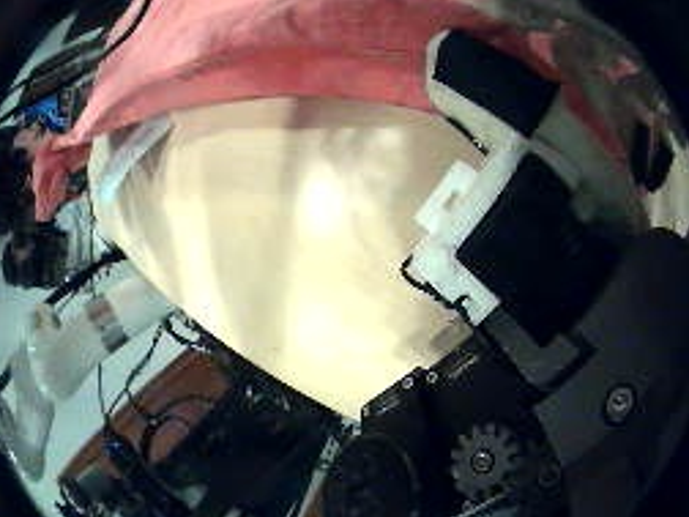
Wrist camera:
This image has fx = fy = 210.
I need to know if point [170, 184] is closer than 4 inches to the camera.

no

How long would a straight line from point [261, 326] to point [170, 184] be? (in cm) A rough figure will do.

~14 centimetres

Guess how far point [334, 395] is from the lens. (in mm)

~157 millimetres

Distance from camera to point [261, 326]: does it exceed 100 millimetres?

yes

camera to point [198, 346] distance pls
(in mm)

~376 millimetres

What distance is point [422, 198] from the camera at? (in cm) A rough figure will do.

~8 centimetres

